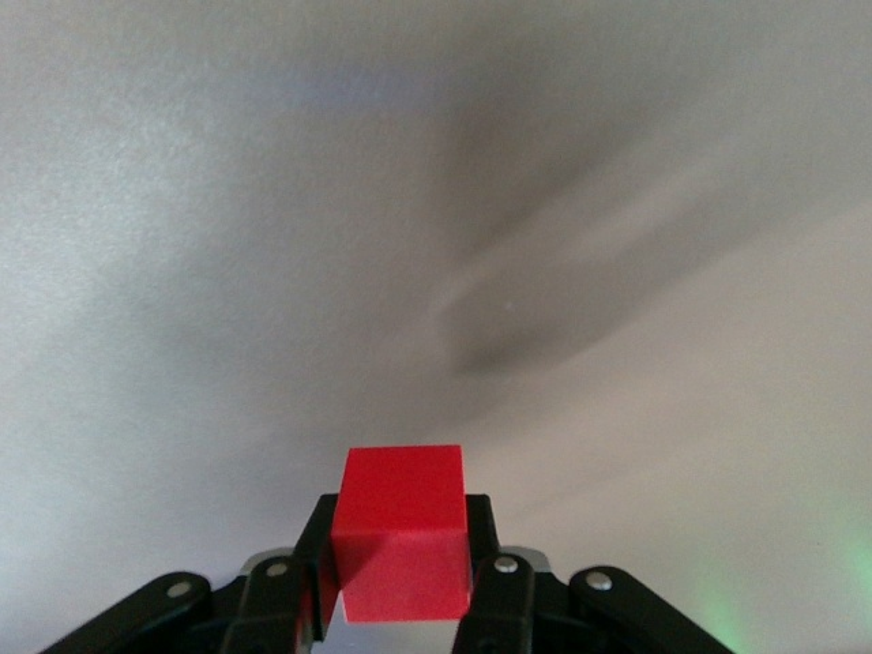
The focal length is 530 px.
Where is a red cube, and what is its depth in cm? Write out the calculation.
Position in the image: (401, 538)
Edge pixels: (396, 448), (404, 621)
Size in the image = √((404 - 396)² + (621 - 448)²) = 173 px
True size ≈ 4.6 cm
Distance = focal length × true size / size in the image = 530 × 4.6 / 173 = 14.1 cm
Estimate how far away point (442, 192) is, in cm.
15.4
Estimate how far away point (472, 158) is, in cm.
14.7
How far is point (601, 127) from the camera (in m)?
0.14
